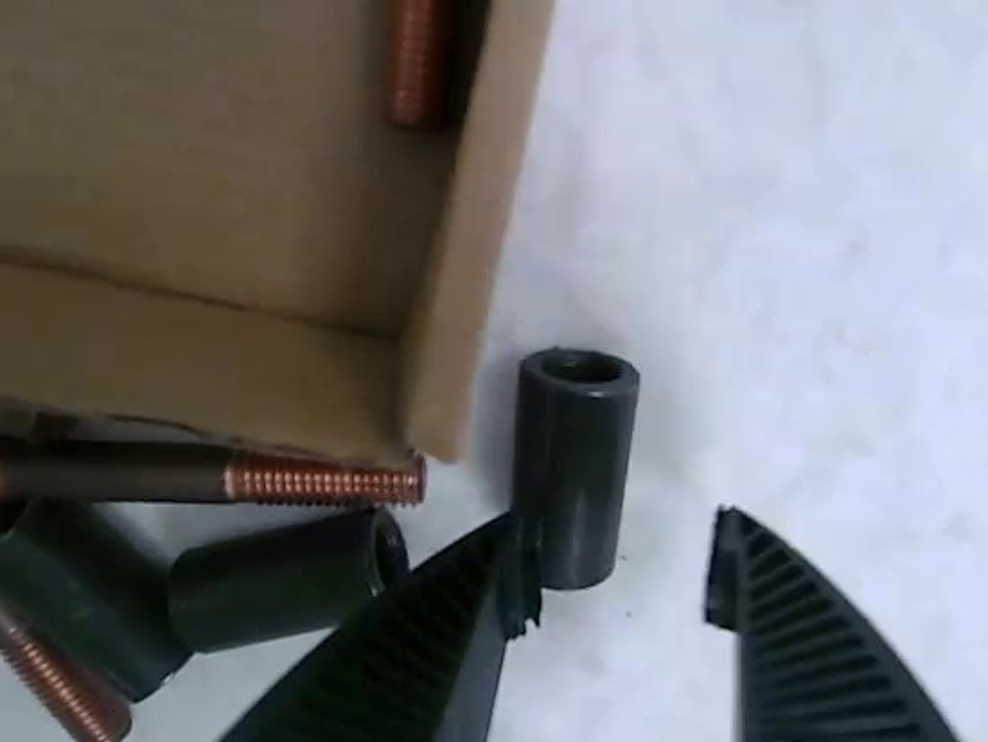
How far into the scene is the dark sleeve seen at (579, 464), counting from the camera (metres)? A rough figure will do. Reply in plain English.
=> The depth of the dark sleeve seen at (579, 464) is 0.12 m.
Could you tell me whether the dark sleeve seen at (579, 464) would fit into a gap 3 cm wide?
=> Yes.
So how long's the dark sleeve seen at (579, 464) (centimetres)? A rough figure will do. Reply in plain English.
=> Based on the photo, the length of the dark sleeve seen at (579, 464) is estimated at 4 cm.
